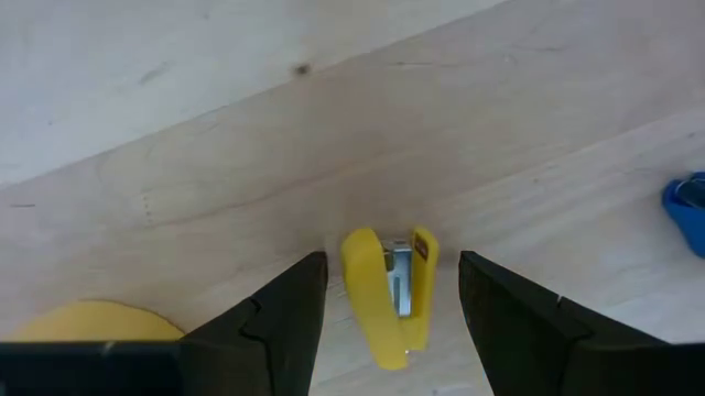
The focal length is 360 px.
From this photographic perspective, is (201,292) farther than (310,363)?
Yes

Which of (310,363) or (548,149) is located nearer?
(310,363)

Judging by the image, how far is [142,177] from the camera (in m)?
0.101

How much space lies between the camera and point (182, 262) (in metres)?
0.108

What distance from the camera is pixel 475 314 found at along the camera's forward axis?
92 millimetres

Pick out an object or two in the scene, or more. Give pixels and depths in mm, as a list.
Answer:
- small yellow stapler (388,297): 96 mm

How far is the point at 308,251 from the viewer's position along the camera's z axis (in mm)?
110

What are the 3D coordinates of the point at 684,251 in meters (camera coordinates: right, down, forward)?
(0.113, 0.017, 0.121)

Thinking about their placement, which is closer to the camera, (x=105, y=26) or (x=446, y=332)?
(x=105, y=26)

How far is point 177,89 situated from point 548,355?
10.6 centimetres

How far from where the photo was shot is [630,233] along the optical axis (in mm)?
118

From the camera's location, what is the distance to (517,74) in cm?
10.2

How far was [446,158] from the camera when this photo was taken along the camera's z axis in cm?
10.7

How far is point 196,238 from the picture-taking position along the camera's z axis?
107 millimetres

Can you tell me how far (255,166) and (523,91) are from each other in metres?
0.081

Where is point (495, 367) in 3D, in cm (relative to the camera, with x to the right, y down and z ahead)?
(3.3, 3.9, 8.3)

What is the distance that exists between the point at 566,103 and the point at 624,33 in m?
0.024

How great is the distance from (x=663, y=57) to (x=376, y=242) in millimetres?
101
